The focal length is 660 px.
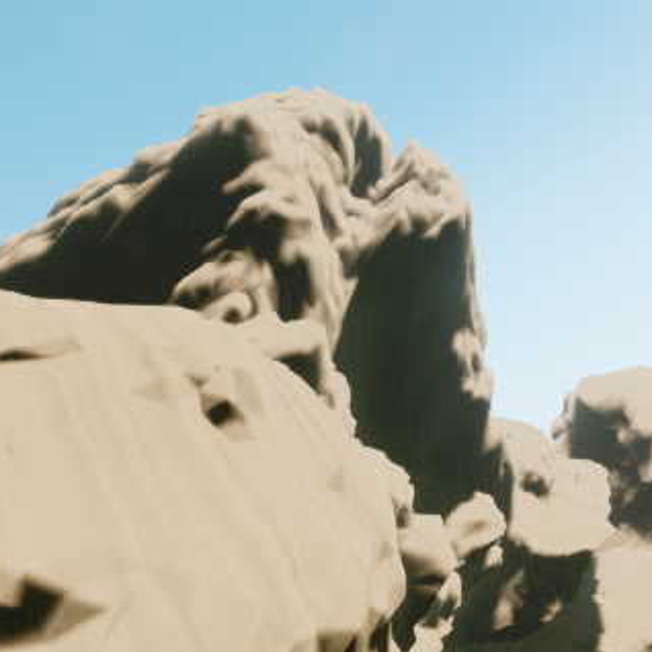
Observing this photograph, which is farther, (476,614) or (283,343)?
(476,614)

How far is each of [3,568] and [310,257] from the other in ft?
74.8

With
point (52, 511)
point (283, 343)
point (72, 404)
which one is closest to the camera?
point (52, 511)

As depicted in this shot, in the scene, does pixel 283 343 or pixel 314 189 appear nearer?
pixel 283 343

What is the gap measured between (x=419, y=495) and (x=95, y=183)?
25870mm

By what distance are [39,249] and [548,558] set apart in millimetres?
37931

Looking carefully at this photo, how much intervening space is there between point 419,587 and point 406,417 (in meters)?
18.3

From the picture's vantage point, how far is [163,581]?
10939 millimetres

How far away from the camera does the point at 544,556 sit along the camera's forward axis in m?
47.2

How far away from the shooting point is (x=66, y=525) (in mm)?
10525

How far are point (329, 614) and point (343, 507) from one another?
2516 millimetres

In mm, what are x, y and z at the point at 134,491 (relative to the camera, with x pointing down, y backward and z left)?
(2678, -11883, 3237)

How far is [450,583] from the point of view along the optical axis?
35305 millimetres

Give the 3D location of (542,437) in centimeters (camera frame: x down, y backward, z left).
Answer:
(900, -5762, -1840)

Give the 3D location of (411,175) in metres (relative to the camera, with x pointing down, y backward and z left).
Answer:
(-10.11, -42.25, -5.66)

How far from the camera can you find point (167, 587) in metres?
10.9

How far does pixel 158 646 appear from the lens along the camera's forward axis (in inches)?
397

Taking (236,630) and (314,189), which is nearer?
(236,630)

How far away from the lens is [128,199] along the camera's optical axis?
31567 millimetres

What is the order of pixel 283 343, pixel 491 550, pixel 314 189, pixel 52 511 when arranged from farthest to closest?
pixel 491 550, pixel 314 189, pixel 283 343, pixel 52 511

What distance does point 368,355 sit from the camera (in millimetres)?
38649

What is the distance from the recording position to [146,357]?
1427 cm

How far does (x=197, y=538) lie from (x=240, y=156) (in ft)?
80.3
